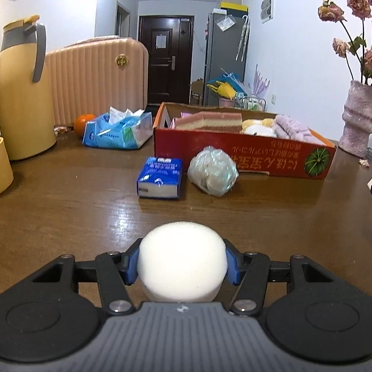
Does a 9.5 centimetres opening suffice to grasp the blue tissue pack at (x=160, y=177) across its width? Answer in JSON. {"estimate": true}
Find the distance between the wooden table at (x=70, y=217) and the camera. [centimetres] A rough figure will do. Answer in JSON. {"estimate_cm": 23}
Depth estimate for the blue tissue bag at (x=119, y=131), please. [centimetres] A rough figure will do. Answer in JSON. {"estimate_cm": 40}
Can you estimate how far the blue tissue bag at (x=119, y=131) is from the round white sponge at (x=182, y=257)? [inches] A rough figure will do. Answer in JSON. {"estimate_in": 14}
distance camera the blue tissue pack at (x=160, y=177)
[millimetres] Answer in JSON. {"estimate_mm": 270}
